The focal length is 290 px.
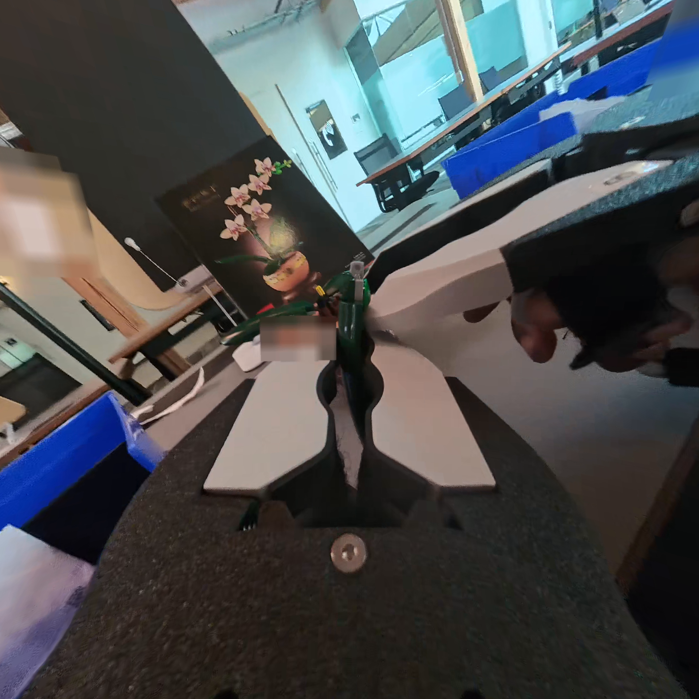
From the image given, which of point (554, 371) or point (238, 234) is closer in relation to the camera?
point (554, 371)

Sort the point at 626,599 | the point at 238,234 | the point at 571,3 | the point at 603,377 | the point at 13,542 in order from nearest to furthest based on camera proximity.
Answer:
1. the point at 626,599
2. the point at 603,377
3. the point at 13,542
4. the point at 238,234
5. the point at 571,3

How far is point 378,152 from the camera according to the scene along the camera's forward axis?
10.112ft

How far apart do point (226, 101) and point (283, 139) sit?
5.024m

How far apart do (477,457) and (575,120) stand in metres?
0.356

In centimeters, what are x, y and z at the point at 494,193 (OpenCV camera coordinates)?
(5.6, -6.0, 11.4)

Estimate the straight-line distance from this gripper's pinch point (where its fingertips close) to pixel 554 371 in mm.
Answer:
140

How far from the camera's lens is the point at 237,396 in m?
0.089

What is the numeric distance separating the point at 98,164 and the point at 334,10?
6231 mm

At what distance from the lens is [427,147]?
7.419 feet

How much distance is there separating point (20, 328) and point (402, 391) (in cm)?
710.4

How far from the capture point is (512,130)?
0.491m

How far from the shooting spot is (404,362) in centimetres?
10.2

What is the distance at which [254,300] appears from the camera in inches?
14.83

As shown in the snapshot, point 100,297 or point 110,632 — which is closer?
point 110,632

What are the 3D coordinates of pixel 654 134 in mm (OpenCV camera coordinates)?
(87, -61, 84)

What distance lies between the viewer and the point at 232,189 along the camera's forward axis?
15.59 inches

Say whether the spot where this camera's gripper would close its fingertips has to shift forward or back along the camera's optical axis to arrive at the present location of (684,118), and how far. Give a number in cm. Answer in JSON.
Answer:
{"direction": "back", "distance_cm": 6.8}

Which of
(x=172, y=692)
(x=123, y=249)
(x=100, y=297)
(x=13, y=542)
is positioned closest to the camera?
(x=172, y=692)

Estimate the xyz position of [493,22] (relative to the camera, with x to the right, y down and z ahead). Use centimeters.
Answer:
(218.9, -497.4, 445.9)

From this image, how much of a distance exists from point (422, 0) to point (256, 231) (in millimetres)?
6906

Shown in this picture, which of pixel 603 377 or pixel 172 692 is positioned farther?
pixel 603 377

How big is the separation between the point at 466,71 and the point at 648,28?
3404 mm

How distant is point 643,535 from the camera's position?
11.2 centimetres

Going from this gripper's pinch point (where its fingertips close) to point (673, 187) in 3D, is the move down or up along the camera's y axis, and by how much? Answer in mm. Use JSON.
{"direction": "up", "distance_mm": 25}

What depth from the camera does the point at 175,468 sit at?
0.225 ft

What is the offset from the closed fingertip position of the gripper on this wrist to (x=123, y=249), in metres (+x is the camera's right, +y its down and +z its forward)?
(-0.322, -0.133, 0.274)
